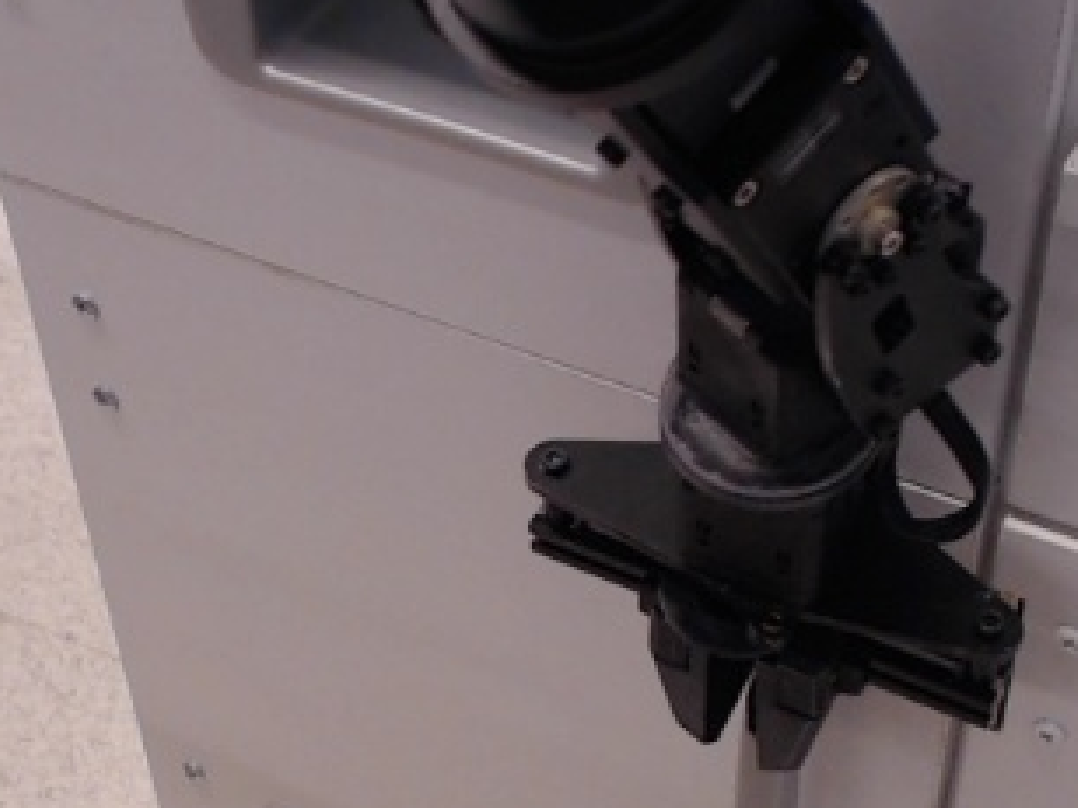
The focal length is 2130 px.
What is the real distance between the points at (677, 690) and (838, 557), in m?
0.056
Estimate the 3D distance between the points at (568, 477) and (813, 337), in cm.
9.5
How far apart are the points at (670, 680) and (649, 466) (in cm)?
4.8
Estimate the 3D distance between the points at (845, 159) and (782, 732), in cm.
16.9
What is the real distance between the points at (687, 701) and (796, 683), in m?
0.036
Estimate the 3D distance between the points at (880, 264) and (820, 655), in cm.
11.7
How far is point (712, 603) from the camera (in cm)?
42.8
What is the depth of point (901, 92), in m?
0.301
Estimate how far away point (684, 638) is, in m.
0.428
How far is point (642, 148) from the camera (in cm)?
28.0
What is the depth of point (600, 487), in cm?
42.4
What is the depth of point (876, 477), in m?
0.415
